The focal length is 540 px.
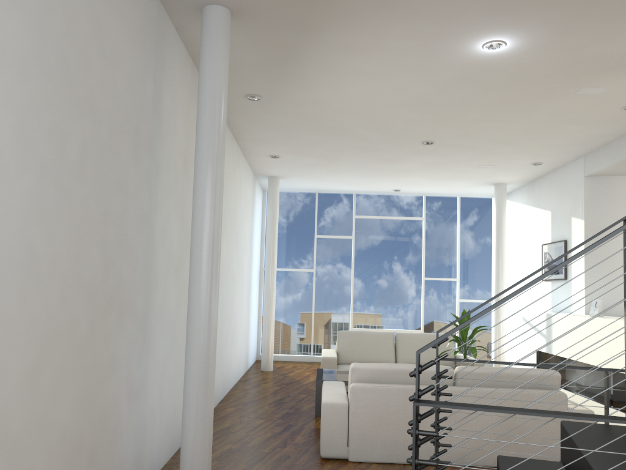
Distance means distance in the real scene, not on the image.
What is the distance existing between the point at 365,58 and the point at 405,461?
2406 millimetres

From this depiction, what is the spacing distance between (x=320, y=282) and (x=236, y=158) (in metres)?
2.96

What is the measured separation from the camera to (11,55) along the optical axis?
1427 millimetres

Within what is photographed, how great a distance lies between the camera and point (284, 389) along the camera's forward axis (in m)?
5.43

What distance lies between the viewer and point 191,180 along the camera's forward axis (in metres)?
3.46

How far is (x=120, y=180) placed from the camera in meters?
2.23

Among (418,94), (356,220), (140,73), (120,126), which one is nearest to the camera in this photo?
(120,126)

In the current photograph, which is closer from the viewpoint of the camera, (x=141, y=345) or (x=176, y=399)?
(x=141, y=345)

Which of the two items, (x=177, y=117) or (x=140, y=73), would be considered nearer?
(x=140, y=73)

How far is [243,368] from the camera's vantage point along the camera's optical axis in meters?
6.26

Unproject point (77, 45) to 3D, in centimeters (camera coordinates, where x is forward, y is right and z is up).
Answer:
(181, -78, 68)

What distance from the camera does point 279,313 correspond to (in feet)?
25.3

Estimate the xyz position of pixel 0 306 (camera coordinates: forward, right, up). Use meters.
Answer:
(1.41, -0.81, -0.15)

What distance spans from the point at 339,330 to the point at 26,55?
6523 mm

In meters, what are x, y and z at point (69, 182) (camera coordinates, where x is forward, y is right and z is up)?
(1.78, -0.80, 0.22)

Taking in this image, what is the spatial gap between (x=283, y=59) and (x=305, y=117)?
110 cm

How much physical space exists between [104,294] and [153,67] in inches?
46.2

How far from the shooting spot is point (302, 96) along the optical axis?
3963mm

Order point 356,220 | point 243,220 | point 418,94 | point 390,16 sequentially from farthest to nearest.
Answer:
point 356,220 > point 243,220 > point 418,94 > point 390,16

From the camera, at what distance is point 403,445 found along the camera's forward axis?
3.17m

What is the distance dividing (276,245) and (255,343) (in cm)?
155

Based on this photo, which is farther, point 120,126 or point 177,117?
point 177,117

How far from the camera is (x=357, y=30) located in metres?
2.93
